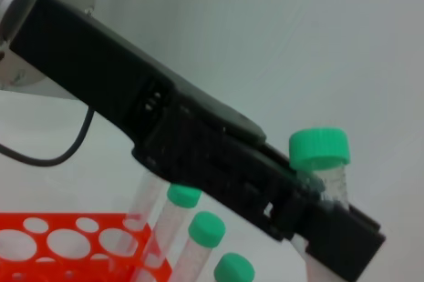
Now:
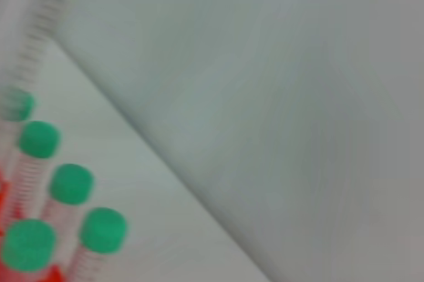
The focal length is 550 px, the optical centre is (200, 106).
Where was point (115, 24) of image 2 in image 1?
[261, 115]
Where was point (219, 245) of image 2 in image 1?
out of view
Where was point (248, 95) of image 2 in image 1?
[408, 211]
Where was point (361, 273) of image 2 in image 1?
out of view
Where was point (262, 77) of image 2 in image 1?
out of view
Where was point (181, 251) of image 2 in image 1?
out of view
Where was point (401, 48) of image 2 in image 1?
out of view
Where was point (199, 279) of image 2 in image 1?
out of view
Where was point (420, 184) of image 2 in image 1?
out of view
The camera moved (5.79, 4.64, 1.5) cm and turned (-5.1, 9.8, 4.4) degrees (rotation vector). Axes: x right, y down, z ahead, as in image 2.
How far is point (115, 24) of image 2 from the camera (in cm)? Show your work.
Match in image 1: (261, 115)
Lens distortion: small
Corrected for the turn = (261, 115) rotated by (5.1, -9.8, -4.4) degrees = (165, 65)
Parallax in x = 165 - 115 = 50 px
Pixels from centre = 165 - 200 = -35 px
Depth = (focal length * move right - pixels from centre * move ahead) / parallax = (550 * 5.79 - (-35) * 1.5) / 50 = (3184.5 - (-52.5)) / 50 = 3237 / 50 = 64.7 cm
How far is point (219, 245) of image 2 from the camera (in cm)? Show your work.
Match in image 1: out of view, so can't triangulate
Depth ≈ 50.4 cm
